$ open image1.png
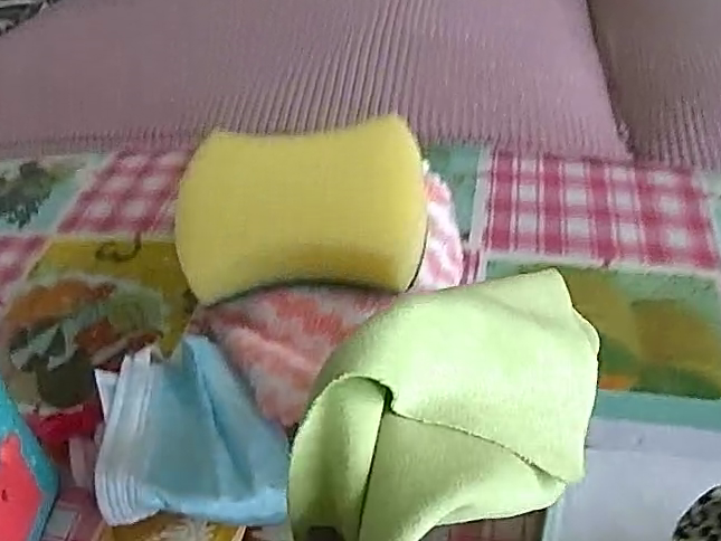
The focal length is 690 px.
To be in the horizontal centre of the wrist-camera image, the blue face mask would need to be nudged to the right.
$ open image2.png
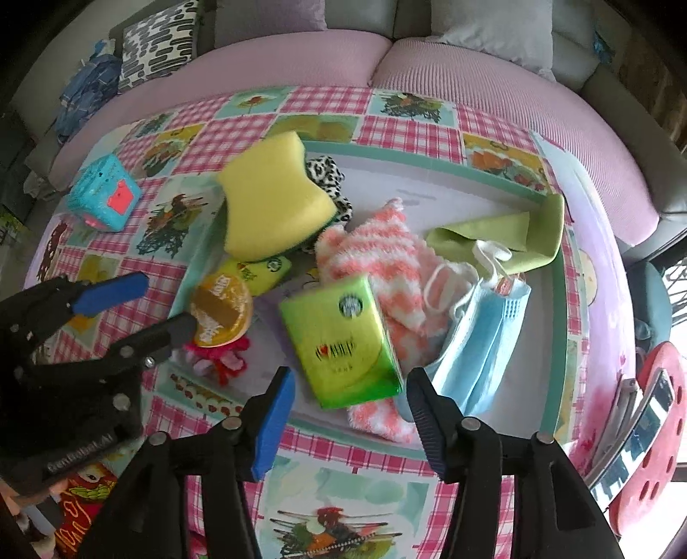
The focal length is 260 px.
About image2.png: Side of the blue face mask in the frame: right.
